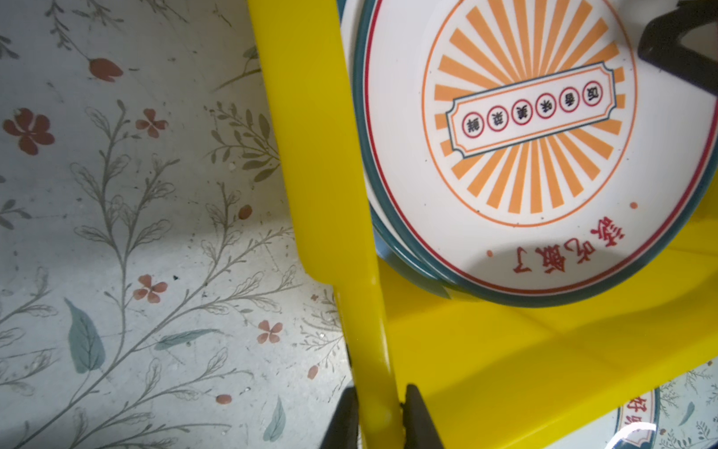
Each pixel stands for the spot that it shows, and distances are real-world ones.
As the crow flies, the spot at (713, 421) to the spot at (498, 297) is 38.9 cm.
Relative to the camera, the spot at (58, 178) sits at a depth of 14.4 cm.
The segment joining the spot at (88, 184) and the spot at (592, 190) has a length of 25.8 cm.
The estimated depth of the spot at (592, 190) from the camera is 16.2 cm.
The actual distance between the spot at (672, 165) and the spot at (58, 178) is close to 30.9 cm.
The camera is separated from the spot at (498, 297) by 14.8 cm.
